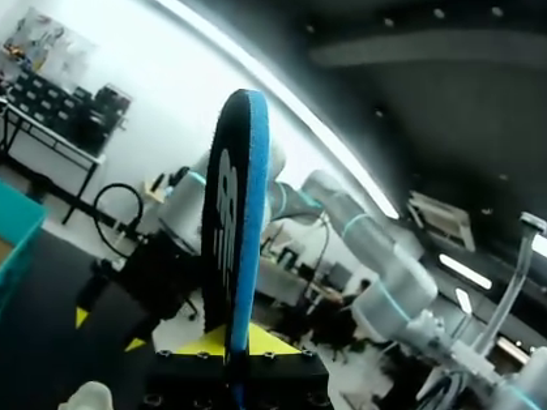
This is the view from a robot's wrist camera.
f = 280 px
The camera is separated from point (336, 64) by 2.7m.
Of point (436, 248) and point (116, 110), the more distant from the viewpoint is point (436, 248).
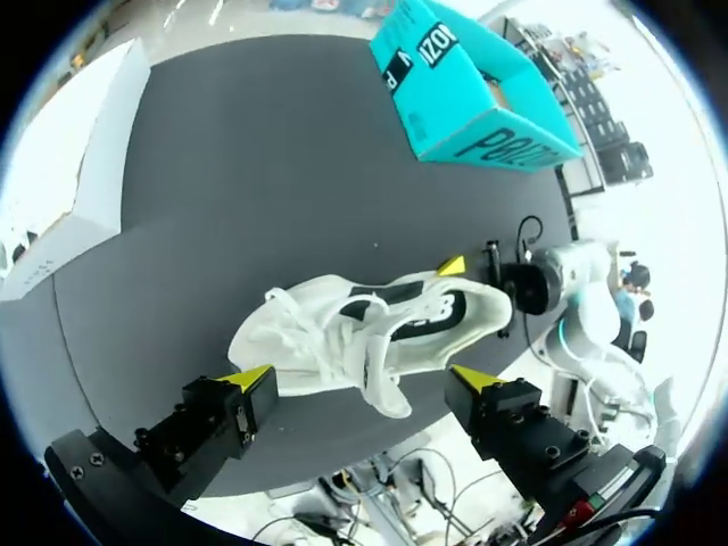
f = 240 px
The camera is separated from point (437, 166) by 0.3m.
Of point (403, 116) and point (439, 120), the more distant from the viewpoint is point (403, 116).
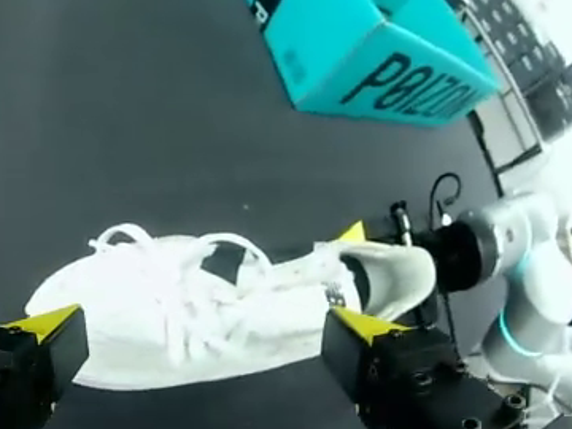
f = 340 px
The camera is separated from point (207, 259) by 0.3m.
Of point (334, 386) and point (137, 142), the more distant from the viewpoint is point (334, 386).
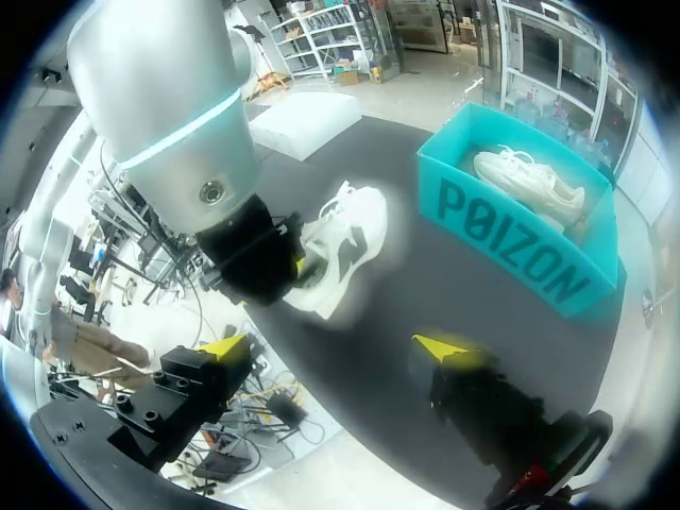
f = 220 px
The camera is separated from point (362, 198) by 0.4m.
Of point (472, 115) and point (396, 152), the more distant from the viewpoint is point (396, 152).
